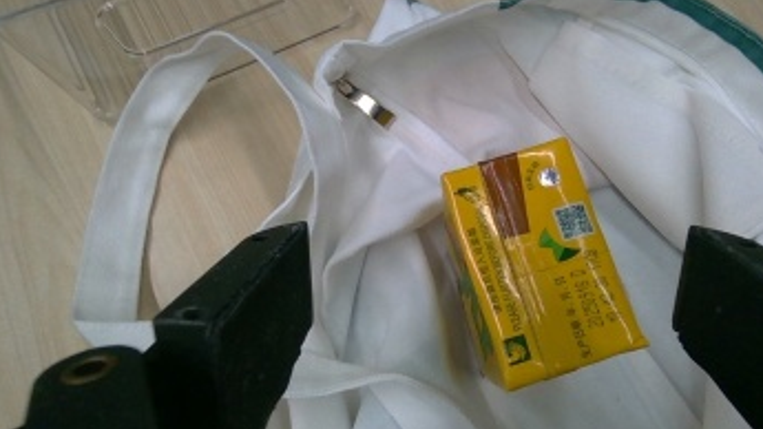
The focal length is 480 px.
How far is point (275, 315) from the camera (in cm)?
8.0
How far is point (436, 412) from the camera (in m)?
0.18
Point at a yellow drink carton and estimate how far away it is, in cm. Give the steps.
Location: (538, 264)
Edges: (499, 158), (569, 369)
Size in pixels = √((569 − 499)² + (369 − 158)²) = 222 px
Actual size ≈ 6.1 cm
Depth = focal length × actual size / size in pixels = 480 × 6.1 / 222 = 13.2 cm
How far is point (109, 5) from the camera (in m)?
0.20
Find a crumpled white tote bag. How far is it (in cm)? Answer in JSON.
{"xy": [686, 113], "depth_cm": 23.0}
